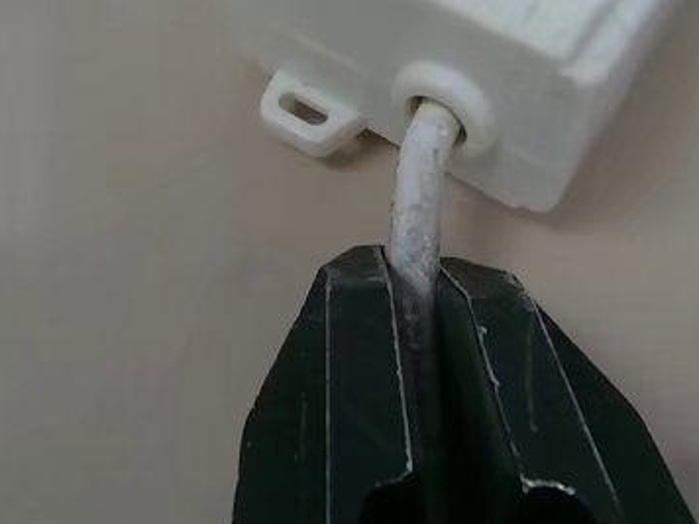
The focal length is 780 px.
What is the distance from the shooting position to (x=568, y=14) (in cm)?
10.0

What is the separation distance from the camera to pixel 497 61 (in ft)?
0.333

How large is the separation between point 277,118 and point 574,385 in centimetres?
6.7

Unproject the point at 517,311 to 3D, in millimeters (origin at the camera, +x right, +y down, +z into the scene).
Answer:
(17, 5, 78)

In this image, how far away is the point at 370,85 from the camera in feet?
0.361

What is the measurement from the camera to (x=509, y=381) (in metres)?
0.069

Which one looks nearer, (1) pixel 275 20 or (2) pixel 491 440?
(2) pixel 491 440

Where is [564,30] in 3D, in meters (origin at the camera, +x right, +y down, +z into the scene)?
(0.028, -0.030, 0.098)

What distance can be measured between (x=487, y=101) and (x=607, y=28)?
0.018 metres

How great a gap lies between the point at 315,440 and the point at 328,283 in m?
0.021

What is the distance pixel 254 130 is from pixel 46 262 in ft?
0.127

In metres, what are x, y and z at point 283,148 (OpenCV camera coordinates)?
(-0.011, -0.019, 0.128)

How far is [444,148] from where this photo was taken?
100 millimetres

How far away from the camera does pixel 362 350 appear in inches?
2.80

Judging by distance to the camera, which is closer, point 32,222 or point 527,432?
point 527,432

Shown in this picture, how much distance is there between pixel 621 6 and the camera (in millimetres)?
103

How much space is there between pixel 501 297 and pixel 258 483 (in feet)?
0.105

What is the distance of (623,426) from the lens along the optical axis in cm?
6.8

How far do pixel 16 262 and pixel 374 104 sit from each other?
5.9 centimetres

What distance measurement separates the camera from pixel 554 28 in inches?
3.88

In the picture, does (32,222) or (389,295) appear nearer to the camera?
(389,295)
